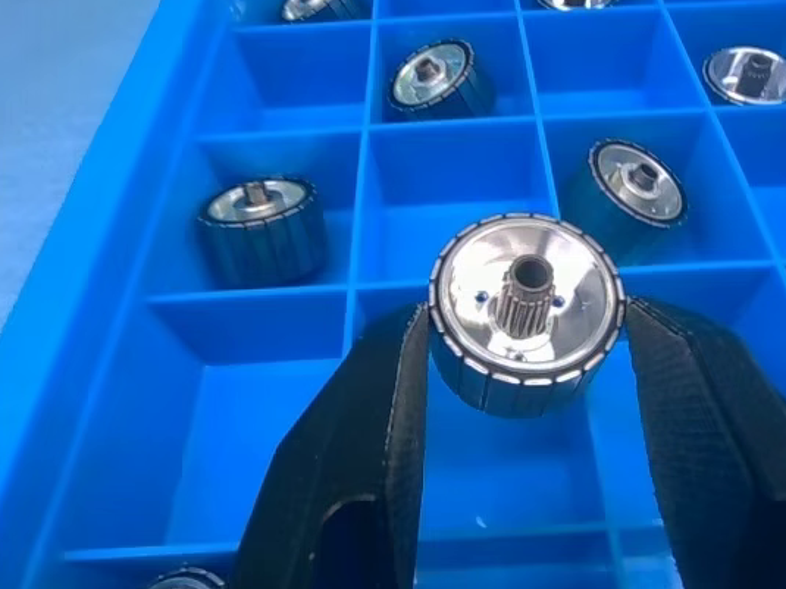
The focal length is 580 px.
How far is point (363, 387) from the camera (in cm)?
7.4
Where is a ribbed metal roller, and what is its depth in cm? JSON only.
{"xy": [525, 288], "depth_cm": 9.9}
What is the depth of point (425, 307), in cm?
10.4
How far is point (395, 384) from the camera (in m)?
0.074
